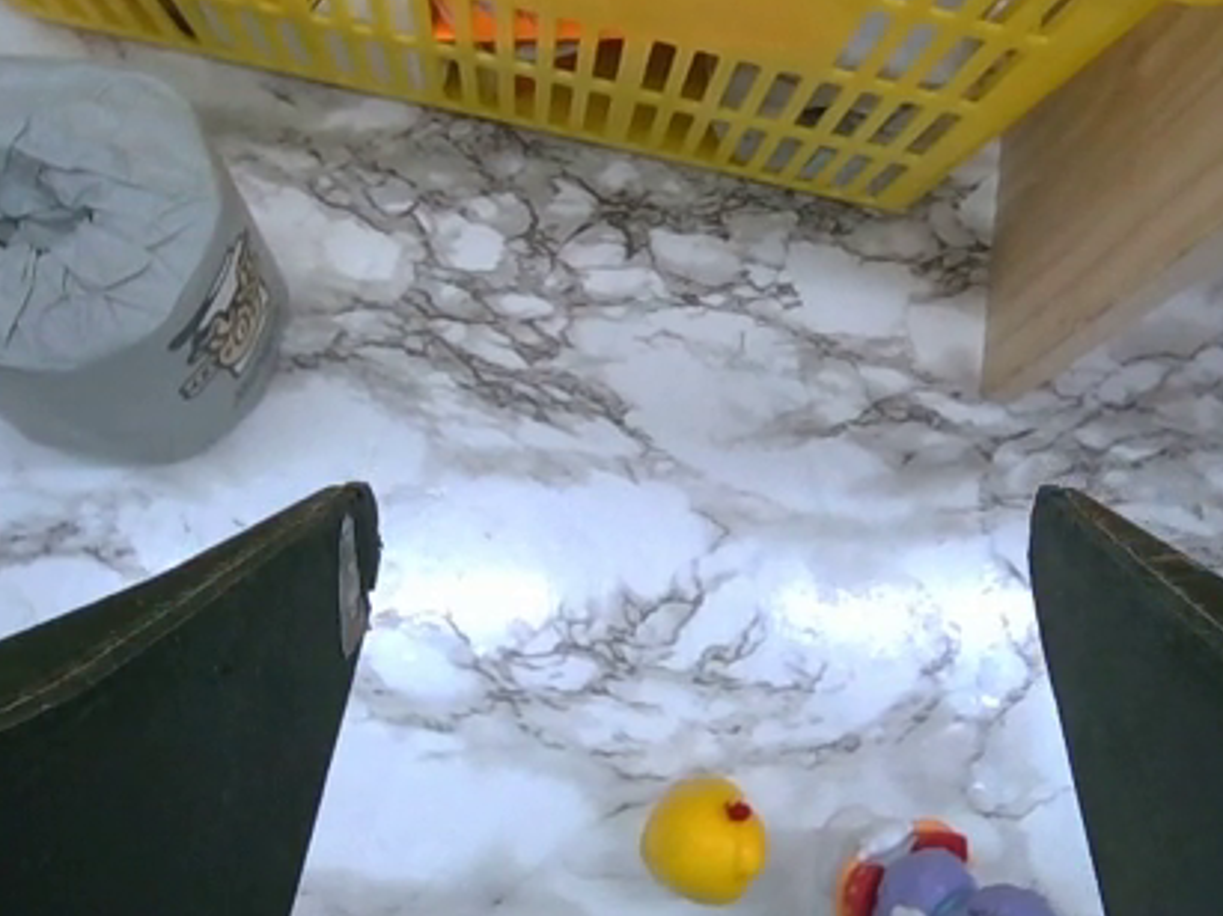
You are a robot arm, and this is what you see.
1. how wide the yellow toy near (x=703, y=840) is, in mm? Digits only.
42
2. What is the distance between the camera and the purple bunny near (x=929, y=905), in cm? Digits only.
36.3
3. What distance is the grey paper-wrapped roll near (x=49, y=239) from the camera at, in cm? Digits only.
33.7
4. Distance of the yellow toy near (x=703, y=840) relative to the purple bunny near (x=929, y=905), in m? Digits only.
0.075
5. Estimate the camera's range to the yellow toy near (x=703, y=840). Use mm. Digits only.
379
